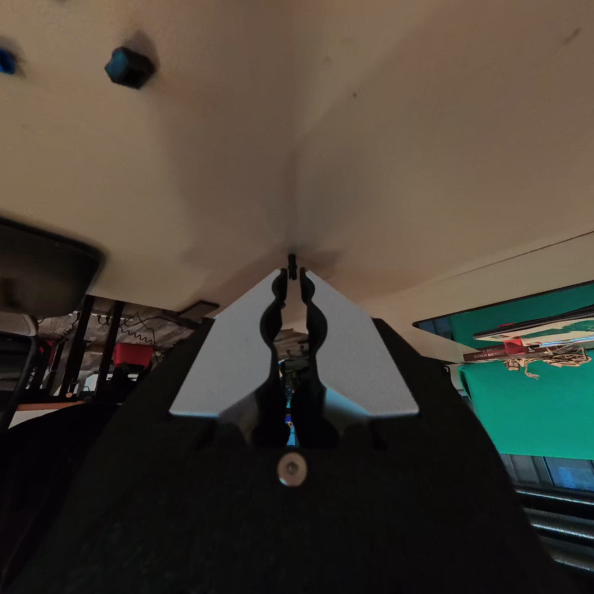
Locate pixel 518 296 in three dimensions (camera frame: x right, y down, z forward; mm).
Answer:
(221, -1, 249)

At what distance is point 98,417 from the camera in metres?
0.39

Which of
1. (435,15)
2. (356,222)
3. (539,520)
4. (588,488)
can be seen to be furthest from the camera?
(588,488)

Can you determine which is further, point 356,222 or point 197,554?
point 356,222

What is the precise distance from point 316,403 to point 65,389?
86.96 inches

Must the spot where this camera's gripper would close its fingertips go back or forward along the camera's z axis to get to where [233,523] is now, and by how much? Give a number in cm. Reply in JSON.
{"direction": "back", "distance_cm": 11.0}

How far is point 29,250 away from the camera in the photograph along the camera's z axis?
117mm

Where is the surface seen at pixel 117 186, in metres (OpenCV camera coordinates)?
(-0.072, -0.045, 0.101)

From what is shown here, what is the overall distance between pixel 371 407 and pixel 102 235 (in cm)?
14.8

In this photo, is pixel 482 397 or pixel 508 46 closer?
pixel 508 46

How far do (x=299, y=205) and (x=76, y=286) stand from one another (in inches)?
5.26

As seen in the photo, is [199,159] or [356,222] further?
[356,222]

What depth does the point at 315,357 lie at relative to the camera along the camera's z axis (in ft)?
0.26

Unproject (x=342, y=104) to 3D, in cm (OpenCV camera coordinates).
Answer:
(1.4, -6.0, 7.7)

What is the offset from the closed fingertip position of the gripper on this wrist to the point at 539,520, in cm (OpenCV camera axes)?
(374.5, 347.7, 370.3)

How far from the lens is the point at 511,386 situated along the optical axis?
742 millimetres

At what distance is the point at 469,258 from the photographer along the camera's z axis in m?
0.17

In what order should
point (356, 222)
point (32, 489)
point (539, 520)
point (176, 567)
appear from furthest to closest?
point (539, 520), point (32, 489), point (356, 222), point (176, 567)

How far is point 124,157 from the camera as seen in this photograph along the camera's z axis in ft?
0.29

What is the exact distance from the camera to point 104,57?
64 mm

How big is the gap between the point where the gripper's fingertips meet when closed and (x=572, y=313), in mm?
388

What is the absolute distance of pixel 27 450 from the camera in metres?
0.33

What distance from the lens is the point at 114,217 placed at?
0.12 meters

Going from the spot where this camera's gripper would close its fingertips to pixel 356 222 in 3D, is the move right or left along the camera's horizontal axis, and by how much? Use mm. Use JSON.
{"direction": "right", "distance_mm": 32}

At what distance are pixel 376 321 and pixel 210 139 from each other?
0.286 feet

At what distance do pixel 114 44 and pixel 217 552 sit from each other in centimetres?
11.0

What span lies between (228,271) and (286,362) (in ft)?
9.73
